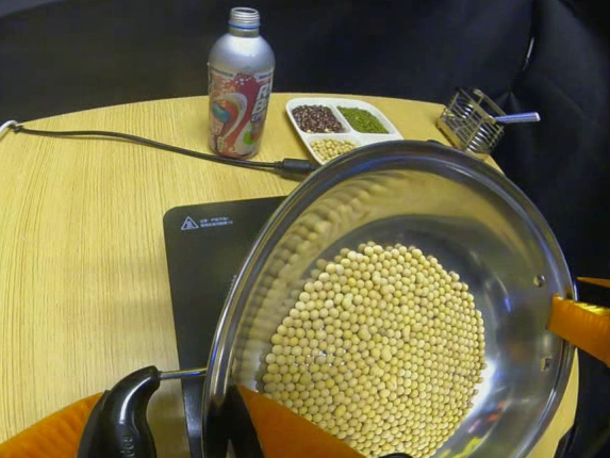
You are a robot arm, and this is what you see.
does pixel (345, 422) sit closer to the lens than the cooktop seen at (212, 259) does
Yep.

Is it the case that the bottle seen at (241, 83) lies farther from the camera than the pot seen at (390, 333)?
Yep.

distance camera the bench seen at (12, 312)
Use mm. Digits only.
198

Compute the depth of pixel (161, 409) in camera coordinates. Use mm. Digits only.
192

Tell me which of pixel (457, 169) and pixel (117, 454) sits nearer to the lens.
pixel (117, 454)

